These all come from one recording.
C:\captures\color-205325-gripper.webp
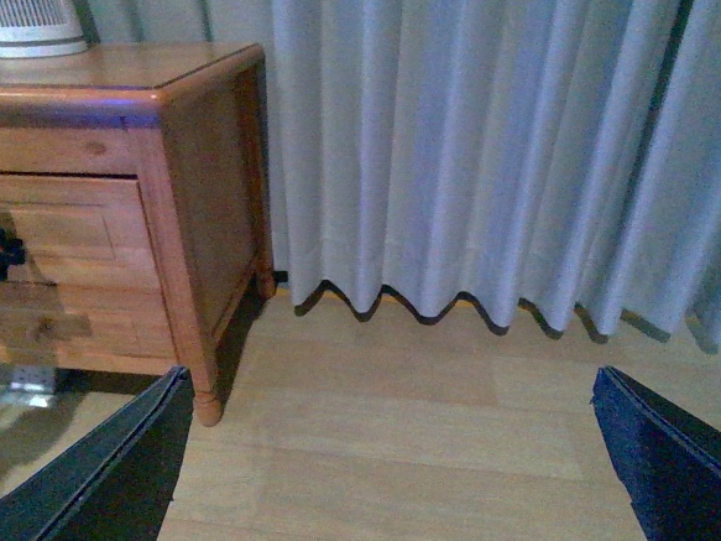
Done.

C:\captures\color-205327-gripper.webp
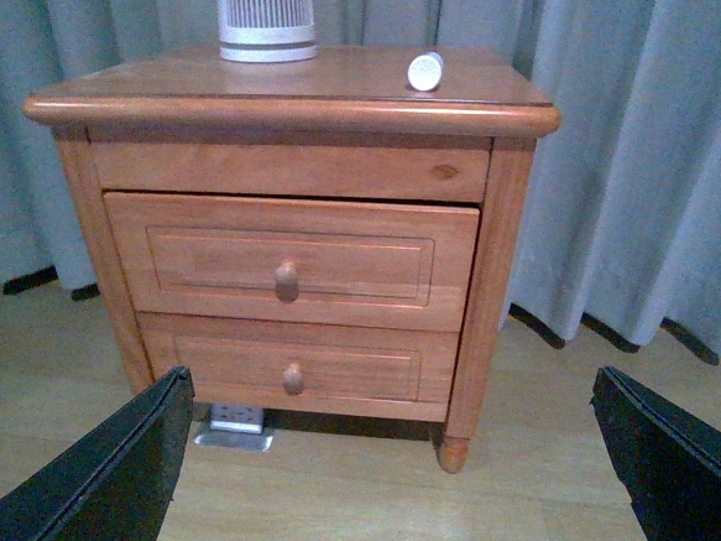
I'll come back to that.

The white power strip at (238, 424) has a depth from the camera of 0.72 m.
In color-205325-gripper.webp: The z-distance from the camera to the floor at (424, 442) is 0.74 m.
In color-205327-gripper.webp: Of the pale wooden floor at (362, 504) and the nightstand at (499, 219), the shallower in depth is the nightstand.
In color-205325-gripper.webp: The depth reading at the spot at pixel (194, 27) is 0.77 m.
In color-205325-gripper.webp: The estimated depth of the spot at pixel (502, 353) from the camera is 0.91 m.
